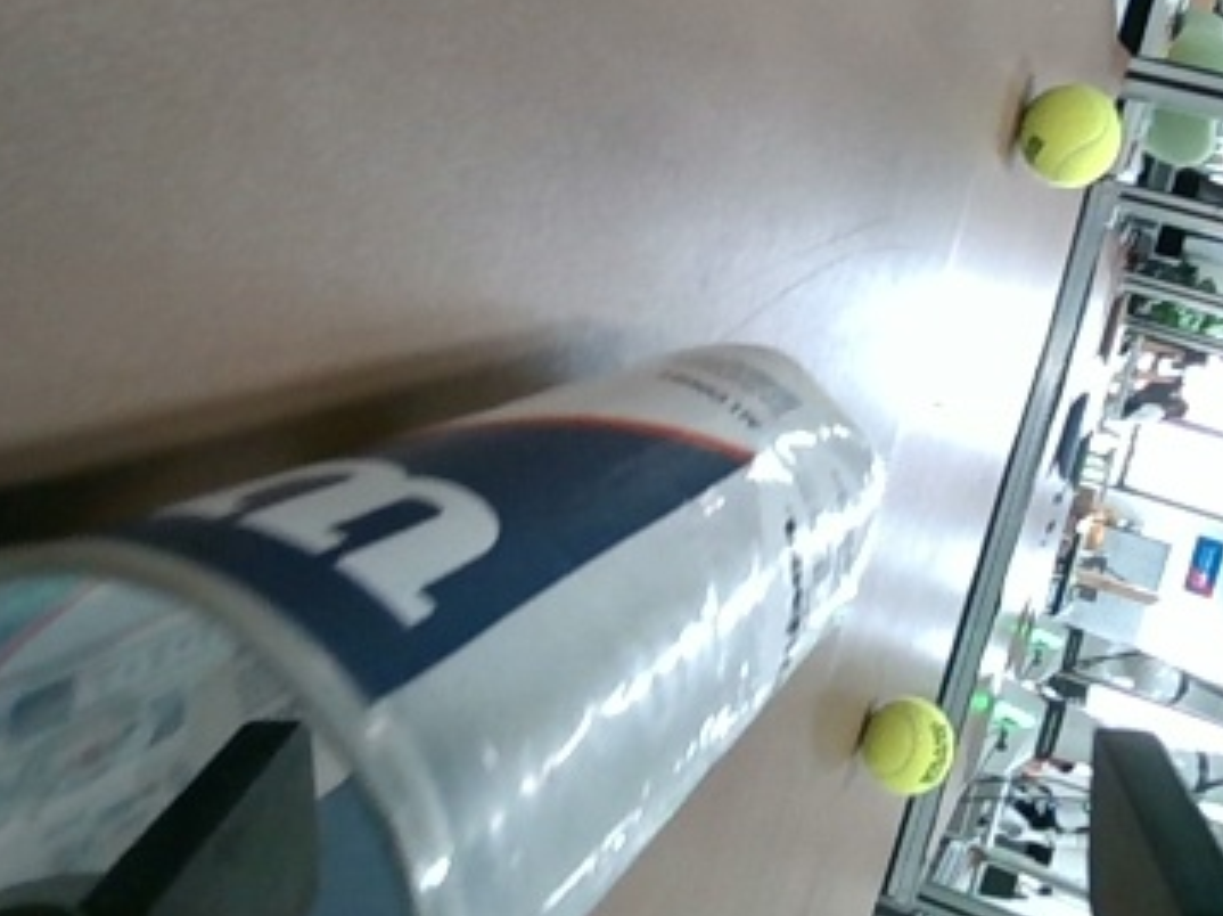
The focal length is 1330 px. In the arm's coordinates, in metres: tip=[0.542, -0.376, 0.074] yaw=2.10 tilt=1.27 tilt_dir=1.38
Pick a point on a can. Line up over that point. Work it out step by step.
Can: at (452, 647)
Where the gripper would land: (576, 754)
Error right in the image ≈ -0.002 m
Error up in the image ≈ 0.021 m
Image right, in the arm's axes = (cos(yaw), sin(yaw)) = (cos(2.10), sin(2.10)) = (-0.505, 0.863)
Image up, in the arm's axes = (-sin(yaw), cos(yaw)) = (-0.863, -0.505)
Move = error right × image right + error up × image up = -0.002 × (-0.505, 0.863) + 0.021 × (-0.863, -0.505) = (-0.017, -0.012) m
New position = tip + move = (0.542, -0.376) + (-0.017, -0.012) = (0.525, -0.388) m
Distance to move = √((-0.017)² + (-0.012)²) = 0.021 m
Already lined up (within 0.02 m)? 0.021 ≥ 0.02, so no
